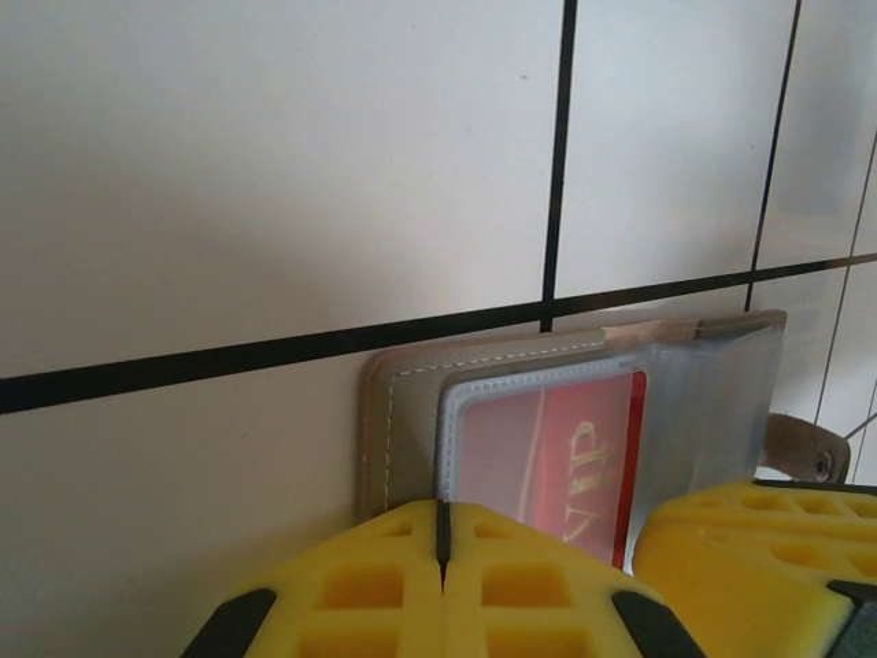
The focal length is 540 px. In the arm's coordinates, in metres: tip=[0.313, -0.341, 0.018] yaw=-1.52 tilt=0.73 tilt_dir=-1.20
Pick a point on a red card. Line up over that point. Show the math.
Red card: at (548, 446)
Spot straight below the gripper: (415, 509)
Error right in the picture ≈ 0.028 m
Error up in the picture ≈ 0.007 m
Picture right, in the arm's axes = (cos(yaw), sin(yaw)) = (cos(-1.52), sin(-1.52)) = (0.051, -0.999)
Picture up, in the arm's axes = (-sin(yaw), cos(yaw)) = (0.999, 0.051)
Move = error right · picture right + error up · picture up = 0.028 · (0.051, -0.999) + 0.007 · (0.999, 0.051) = (0.008, -0.028) m
Goal = tip + move = (0.313, -0.341) + (0.008, -0.028) = (0.321, -0.369) m
Distance to move = √(0.008² + (-0.028)²) = 0.029 m
Lined up before the move (within 0.02 m)? 0.029 ≥ 0.02, so no
